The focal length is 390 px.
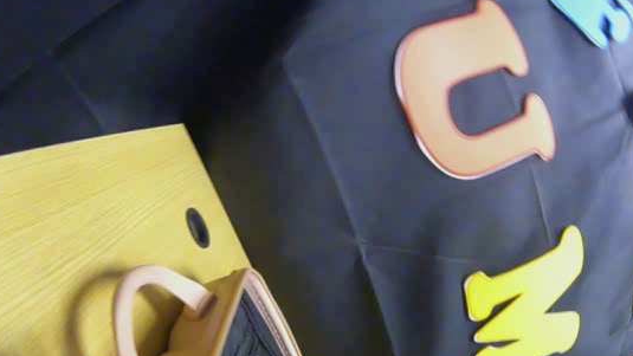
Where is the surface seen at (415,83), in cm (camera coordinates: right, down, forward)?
(14.5, -14.9, 50.3)

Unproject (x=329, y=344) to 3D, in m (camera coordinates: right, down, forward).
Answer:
(0.038, 0.322, 0.594)

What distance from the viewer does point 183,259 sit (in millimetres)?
327

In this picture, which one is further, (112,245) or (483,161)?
(483,161)

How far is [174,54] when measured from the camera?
472 mm

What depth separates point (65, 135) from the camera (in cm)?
50.2

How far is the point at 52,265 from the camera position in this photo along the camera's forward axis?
151mm

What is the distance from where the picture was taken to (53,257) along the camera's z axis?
0.15 m

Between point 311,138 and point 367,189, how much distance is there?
0.11m

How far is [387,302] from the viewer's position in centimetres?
57.1

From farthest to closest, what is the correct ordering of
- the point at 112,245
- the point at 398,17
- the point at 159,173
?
the point at 398,17 > the point at 159,173 > the point at 112,245

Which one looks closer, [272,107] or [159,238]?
[159,238]

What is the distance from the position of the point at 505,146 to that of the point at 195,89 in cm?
46.7

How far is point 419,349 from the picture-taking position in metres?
0.59

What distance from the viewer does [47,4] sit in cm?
30.9

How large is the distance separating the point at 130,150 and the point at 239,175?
236 millimetres

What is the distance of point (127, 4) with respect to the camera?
15.52 inches

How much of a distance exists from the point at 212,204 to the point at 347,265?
23.0cm

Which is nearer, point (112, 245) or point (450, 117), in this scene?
point (112, 245)

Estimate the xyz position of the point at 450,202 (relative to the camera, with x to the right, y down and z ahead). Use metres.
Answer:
(0.203, 0.037, 0.539)

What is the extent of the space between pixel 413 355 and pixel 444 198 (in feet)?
1.06

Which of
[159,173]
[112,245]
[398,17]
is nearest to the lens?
[112,245]

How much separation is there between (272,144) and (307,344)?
0.39 metres
